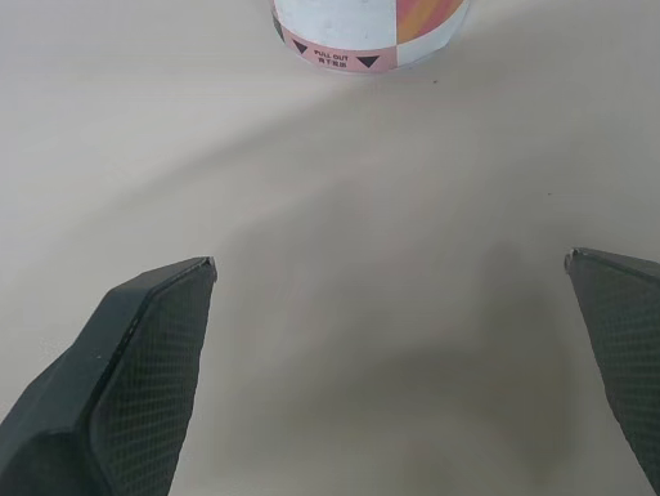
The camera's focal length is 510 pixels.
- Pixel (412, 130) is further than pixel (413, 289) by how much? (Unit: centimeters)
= 2
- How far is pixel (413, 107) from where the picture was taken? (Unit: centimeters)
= 15
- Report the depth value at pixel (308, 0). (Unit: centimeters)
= 14
